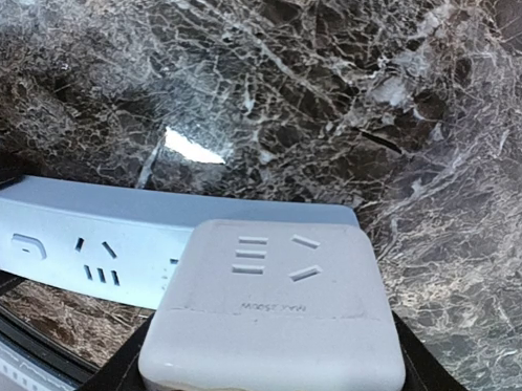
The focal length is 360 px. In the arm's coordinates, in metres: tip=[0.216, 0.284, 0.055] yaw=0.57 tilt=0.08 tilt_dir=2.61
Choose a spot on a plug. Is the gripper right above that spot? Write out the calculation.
Plug: pixel (275, 310)
Spot straight below the gripper: (277, 228)
Offset right in the picture ≈ 0.001 m
Offset up in the picture ≈ 0.023 m (measured in the arm's xy plane; from this camera angle, the point appears below the landing spot)
Picture right, in the arm's axes = (cos(yaw), sin(yaw)) = (cos(0.57), sin(0.57)) = (0.842, 0.540)
Picture up, in the arm's axes = (-sin(yaw), cos(yaw)) = (-0.540, 0.842)
Move = offset right · picture right + offset up · picture up = 0.001 · (0.842, 0.540) + 0.023 · (-0.540, 0.842) = (-0.012, 0.020) m
New position = tip + move = (0.216, 0.284) + (-0.012, 0.020) = (0.204, 0.304) m
Distance to move = √((-0.012)² + 0.020²) = 0.023 m
Lined up (within 0.02 m)? 0.023 ≥ 0.02, so no
